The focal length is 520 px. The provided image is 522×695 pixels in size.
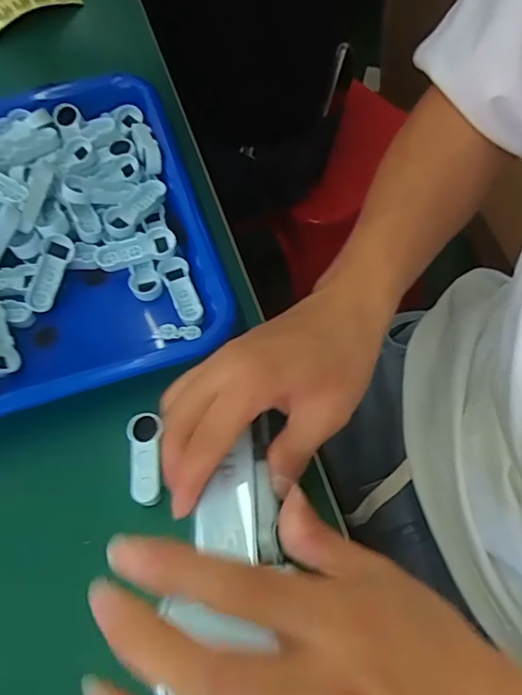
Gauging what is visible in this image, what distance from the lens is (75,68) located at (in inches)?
20.24

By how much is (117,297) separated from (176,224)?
0.06m

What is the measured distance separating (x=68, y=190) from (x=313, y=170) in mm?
465

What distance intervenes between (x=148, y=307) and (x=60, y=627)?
0.19 m

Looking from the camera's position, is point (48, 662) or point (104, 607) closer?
point (104, 607)

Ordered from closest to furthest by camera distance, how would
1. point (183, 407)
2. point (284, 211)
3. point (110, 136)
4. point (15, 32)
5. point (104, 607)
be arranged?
1. point (104, 607)
2. point (183, 407)
3. point (110, 136)
4. point (15, 32)
5. point (284, 211)

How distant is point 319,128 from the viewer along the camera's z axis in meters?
0.70

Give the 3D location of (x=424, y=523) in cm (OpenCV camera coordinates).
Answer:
(11.5, 12.3, 34.9)

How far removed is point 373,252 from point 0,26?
1.294ft

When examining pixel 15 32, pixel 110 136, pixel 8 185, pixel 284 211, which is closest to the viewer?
pixel 8 185

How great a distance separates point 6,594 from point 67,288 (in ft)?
0.60

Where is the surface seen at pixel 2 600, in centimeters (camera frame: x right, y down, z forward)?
(-13.2, 13.1, 27.4)

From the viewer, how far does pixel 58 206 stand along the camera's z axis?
360mm

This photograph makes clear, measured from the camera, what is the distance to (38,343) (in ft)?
1.10

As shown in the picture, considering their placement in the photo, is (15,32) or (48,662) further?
(15,32)

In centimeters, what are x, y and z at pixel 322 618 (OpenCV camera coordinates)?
(1.9, 8.4, 15.7)

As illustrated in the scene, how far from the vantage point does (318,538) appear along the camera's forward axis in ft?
0.69

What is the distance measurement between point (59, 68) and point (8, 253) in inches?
9.71

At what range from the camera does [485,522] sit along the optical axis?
0.996 feet

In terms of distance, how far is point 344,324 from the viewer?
25.4 cm

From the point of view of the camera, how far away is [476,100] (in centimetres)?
28.3

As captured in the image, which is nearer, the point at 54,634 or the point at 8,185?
the point at 54,634

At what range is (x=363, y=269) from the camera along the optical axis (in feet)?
0.89
